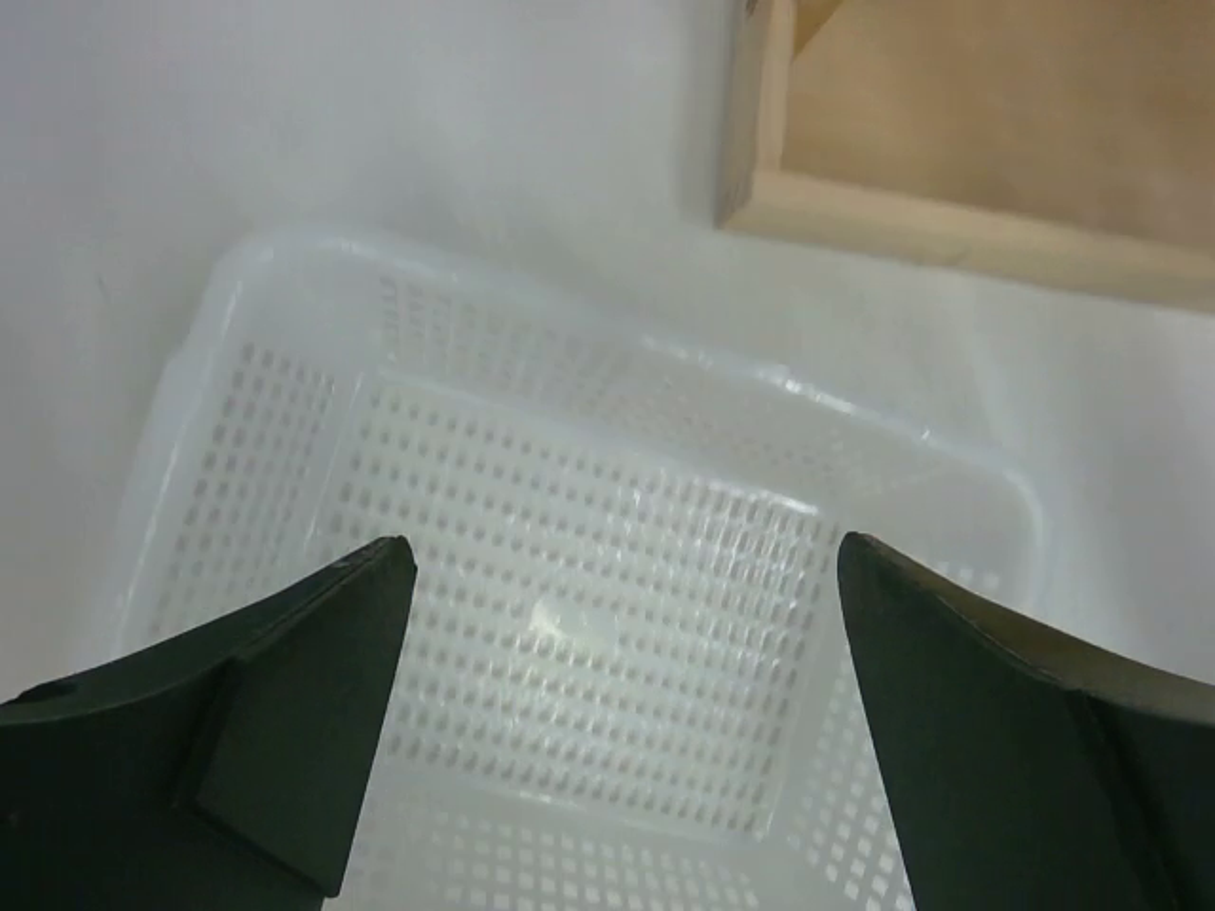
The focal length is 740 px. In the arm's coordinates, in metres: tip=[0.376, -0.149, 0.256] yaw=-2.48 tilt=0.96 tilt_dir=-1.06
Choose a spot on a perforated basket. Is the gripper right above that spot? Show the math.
Perforated basket: pixel (627, 722)
Spot straight below the gripper: (536, 526)
Error right in the image ~ 0.048 m
Error up in the image ~ -0.102 m
Image right, in the arm's axes = (cos(yaw), sin(yaw)) = (cos(-2.48), sin(-2.48)) = (-0.789, -0.614)
Image up, in the arm's axes = (-sin(yaw), cos(yaw)) = (0.614, -0.789)
Move = error right * image right + error up * image up = 0.048 * (-0.789, -0.614) + (-0.102) * (0.614, -0.789) = (-0.100, 0.051) m
Target = tip + move = (0.376, -0.149) + (-0.100, 0.051) = (0.276, -0.098) m
Length of the move = sqrt((-0.100)**2 + 0.051**2) = 0.112 m
Lined up (within 0.02 m)? 0.112 >= 0.02, so no
